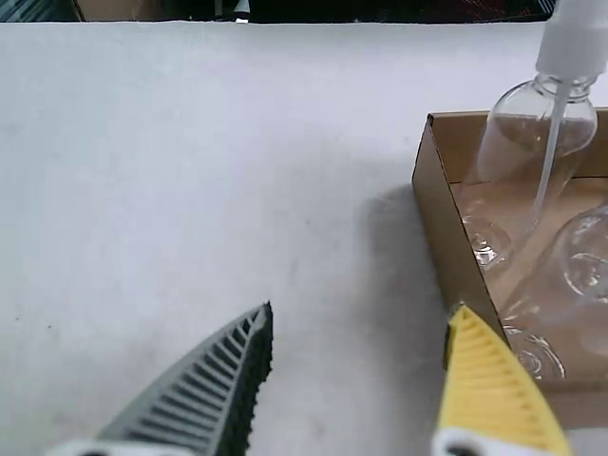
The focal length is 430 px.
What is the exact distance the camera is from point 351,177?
0.310 metres

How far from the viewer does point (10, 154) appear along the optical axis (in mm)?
332

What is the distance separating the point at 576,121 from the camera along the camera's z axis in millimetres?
177

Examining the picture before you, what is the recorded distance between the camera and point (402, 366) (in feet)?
0.731

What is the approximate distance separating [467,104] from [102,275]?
1.001ft

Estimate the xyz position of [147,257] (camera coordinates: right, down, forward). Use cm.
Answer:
(-9.9, 1.8, 27.0)

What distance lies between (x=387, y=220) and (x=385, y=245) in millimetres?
21

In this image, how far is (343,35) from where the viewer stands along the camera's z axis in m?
0.436

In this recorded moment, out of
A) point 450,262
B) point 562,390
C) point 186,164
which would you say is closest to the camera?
point 562,390

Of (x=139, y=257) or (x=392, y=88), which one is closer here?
(x=139, y=257)

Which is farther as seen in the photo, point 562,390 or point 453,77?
point 453,77

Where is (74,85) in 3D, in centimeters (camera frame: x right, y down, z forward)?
(-20.8, -13.0, 39.0)

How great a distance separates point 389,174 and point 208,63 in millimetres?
218

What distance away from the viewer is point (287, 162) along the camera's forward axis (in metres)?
0.321

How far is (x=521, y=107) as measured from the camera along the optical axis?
0.606 ft

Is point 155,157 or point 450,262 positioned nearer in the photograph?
point 450,262

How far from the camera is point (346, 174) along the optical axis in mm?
312

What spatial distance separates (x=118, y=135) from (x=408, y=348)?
0.273m

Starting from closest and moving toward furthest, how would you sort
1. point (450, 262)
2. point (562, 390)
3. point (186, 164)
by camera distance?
point (562, 390), point (450, 262), point (186, 164)

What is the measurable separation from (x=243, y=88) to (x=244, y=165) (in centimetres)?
9.9

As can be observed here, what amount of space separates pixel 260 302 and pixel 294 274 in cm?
2.7

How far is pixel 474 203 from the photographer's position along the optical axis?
0.232 meters

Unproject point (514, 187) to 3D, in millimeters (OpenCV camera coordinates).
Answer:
(100, -20, 206)
